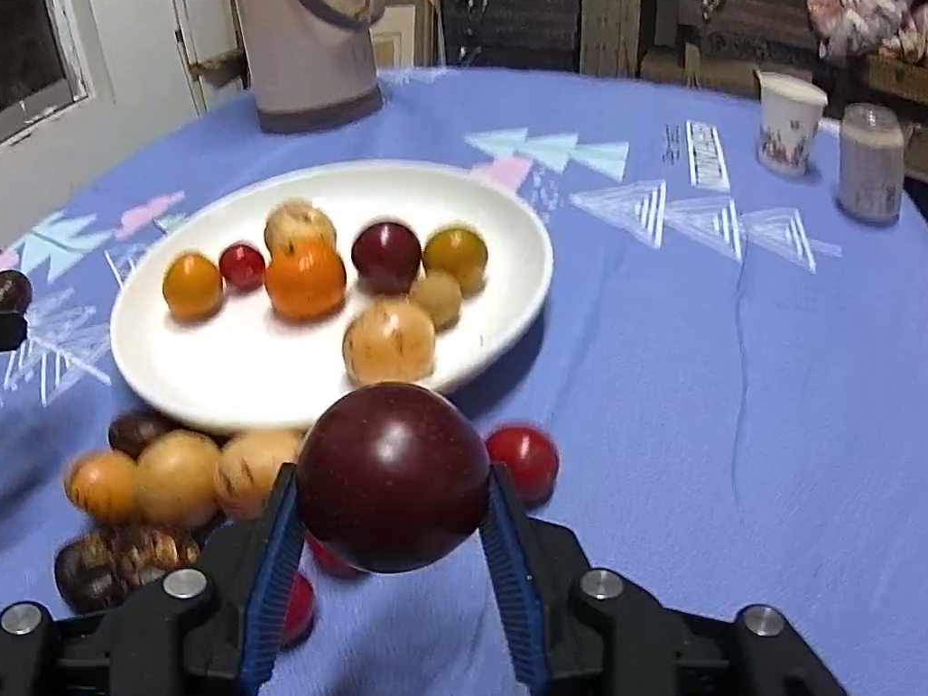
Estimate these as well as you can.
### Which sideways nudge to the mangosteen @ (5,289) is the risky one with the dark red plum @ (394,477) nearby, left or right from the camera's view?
Right.

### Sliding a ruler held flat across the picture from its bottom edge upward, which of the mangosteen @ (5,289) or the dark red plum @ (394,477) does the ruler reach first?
The dark red plum.

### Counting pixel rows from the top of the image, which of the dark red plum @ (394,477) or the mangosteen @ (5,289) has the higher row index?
The dark red plum.

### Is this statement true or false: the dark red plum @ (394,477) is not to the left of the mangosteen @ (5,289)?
True.

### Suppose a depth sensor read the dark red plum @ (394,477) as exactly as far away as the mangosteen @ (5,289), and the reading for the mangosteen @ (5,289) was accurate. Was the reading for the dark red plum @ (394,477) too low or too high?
Too high.

